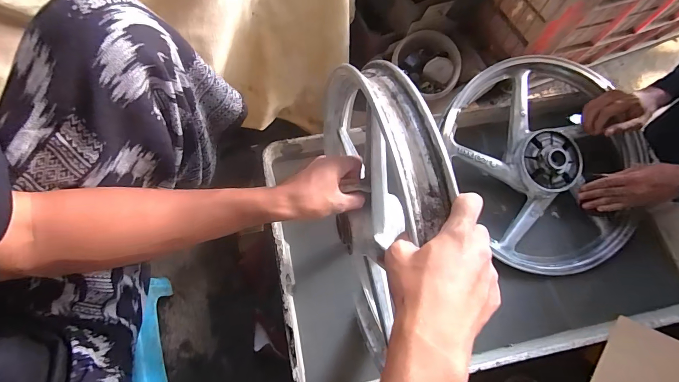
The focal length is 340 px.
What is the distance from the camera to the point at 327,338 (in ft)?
2.086

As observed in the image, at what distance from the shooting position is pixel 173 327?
68.0 cm

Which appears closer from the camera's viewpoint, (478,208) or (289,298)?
(478,208)

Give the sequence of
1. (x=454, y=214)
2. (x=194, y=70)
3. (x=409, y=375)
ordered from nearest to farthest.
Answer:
1. (x=409, y=375)
2. (x=454, y=214)
3. (x=194, y=70)

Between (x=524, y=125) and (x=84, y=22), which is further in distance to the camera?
(x=524, y=125)

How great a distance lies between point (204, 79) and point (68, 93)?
175 millimetres

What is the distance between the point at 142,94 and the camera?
340 millimetres

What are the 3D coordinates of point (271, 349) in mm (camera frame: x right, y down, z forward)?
(-134, 311, 677)

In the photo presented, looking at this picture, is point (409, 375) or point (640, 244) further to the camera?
point (640, 244)

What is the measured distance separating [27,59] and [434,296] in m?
0.389

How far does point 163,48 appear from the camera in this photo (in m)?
0.354

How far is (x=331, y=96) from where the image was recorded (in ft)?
1.864

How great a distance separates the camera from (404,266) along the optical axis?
0.269m

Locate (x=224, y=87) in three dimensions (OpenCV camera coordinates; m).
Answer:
(-0.166, -0.150, 0.496)

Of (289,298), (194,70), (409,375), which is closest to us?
(409,375)

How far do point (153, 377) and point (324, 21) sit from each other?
65.0cm

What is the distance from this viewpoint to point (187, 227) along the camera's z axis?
367 millimetres

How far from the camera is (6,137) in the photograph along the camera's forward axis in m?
0.302

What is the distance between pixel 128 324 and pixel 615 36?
1.128 metres

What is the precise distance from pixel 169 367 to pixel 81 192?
18.09 inches

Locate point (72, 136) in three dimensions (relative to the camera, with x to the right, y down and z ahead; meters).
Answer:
(-0.252, -0.051, 0.325)

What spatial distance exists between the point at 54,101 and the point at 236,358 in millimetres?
552

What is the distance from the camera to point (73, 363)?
0.379 metres
